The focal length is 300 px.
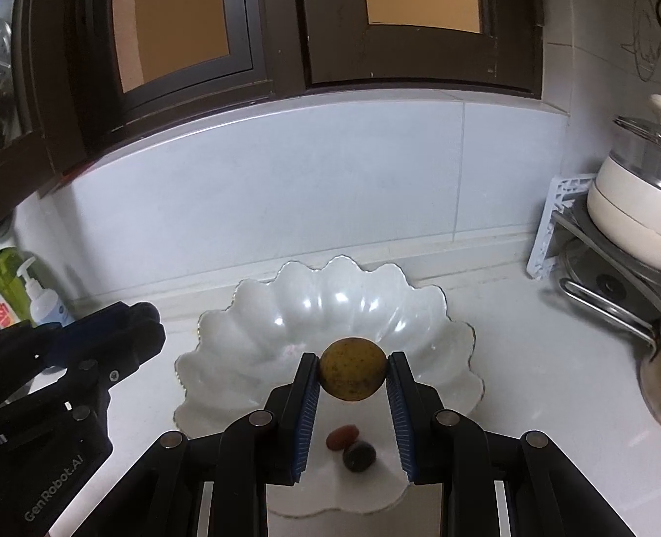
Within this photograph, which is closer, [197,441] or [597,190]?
[197,441]

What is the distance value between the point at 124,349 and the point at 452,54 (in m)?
0.455

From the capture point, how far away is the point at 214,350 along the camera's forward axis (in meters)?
0.306

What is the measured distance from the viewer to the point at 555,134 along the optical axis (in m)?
0.312

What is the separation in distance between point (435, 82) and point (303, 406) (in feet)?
1.344

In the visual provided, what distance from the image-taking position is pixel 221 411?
267 millimetres

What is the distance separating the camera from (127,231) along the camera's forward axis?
0.341 metres

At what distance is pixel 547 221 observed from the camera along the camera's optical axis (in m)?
0.318

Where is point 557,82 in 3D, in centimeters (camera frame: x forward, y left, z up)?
(29.0, -32.9, 28.5)

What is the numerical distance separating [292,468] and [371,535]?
0.207 m

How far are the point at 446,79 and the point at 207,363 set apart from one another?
0.458 meters

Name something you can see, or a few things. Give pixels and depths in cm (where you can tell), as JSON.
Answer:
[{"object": "speckled yellow fruit", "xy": [352, 370], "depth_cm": 10.8}, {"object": "scalloped white glass bowl", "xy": [270, 315]}]

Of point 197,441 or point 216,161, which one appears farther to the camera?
point 216,161

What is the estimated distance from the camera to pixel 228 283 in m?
0.402

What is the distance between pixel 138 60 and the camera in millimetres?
326

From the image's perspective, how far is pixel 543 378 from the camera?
0.264 m

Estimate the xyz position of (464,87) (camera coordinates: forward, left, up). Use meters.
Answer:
(0.334, -0.180, 0.254)

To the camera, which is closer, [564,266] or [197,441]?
[197,441]
